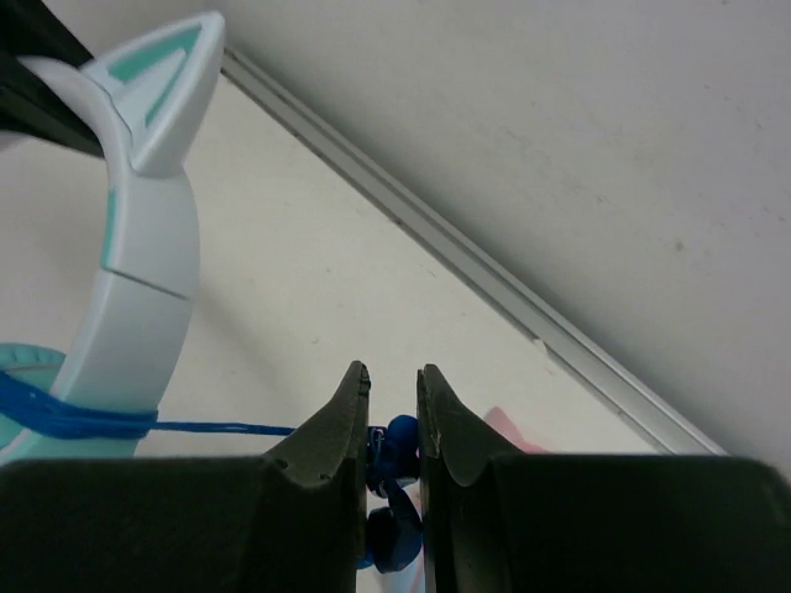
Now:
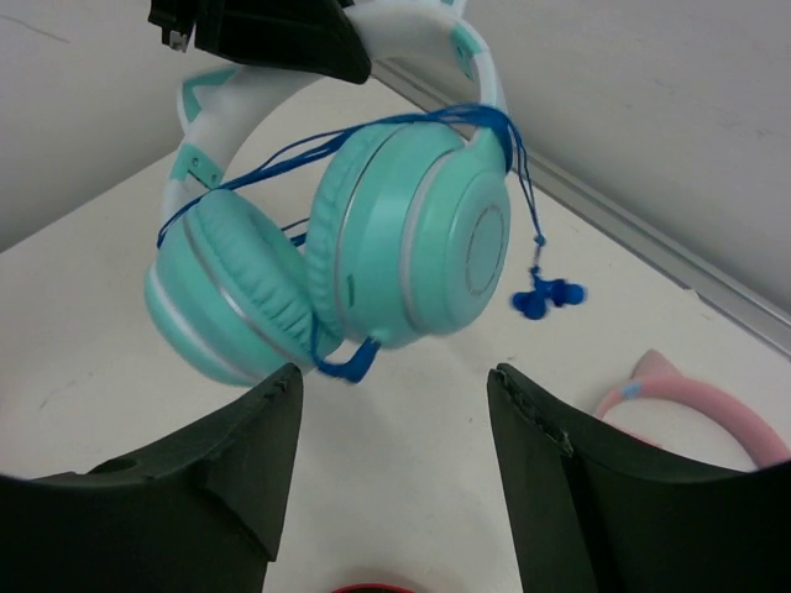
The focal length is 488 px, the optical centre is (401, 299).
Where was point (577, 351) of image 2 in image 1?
hidden
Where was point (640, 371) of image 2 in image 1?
hidden
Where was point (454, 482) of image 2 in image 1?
hidden
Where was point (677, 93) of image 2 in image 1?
[528, 149]
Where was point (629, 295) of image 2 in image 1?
[479, 348]
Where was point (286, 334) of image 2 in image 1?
moved
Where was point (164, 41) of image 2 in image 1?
moved
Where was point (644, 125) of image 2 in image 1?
[499, 174]
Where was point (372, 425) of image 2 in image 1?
hidden
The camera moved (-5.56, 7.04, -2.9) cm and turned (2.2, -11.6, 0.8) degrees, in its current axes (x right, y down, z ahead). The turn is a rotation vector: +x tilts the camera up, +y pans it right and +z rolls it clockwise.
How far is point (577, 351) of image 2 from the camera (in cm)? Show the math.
In image 1: hidden, so can't triangulate
Depth ≈ 47.0 cm
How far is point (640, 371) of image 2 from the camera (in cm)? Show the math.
In image 1: hidden, so can't triangulate
Depth ≈ 44.0 cm
